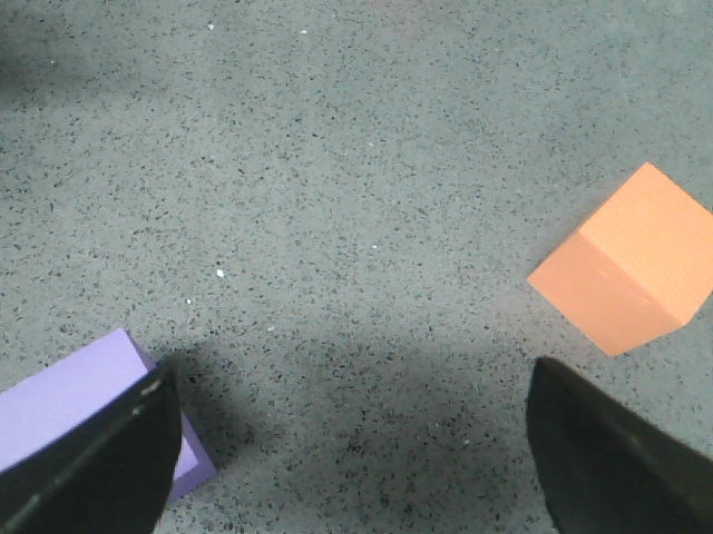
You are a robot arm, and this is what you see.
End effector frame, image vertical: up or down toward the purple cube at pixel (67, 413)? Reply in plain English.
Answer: Down, in the camera frame.
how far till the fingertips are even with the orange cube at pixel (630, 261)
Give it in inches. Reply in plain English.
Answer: I'd say 5.2 inches.
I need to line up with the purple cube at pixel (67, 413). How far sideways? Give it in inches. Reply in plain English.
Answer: Best guess: 4.1 inches to the left.
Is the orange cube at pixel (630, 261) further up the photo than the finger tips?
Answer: Yes.
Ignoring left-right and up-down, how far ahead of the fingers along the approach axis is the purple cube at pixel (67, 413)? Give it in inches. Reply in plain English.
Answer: Roughly 2.5 inches ahead of the tips.
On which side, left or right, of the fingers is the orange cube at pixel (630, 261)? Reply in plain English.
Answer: Right.
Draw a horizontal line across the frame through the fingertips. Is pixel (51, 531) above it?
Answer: No.
